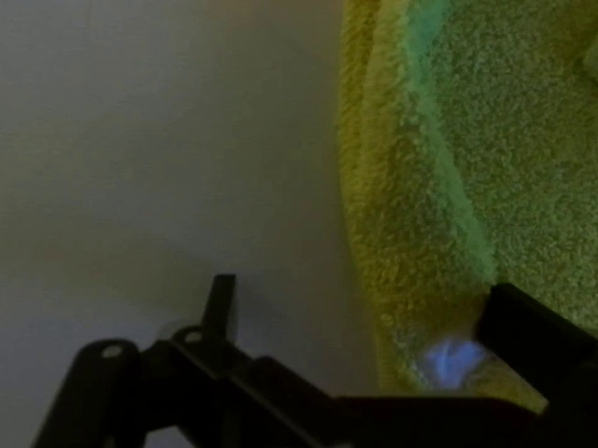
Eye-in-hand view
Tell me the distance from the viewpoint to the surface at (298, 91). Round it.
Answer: roughly 15 centimetres
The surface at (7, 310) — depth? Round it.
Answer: roughly 16 centimetres
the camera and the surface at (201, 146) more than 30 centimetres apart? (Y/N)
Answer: N
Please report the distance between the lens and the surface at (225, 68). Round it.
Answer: roughly 14 centimetres
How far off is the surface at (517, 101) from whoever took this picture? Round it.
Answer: roughly 15 centimetres
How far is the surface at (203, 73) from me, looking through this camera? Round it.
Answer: roughly 14 centimetres
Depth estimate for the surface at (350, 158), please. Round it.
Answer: roughly 15 centimetres
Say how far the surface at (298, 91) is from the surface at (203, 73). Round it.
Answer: roughly 3 centimetres
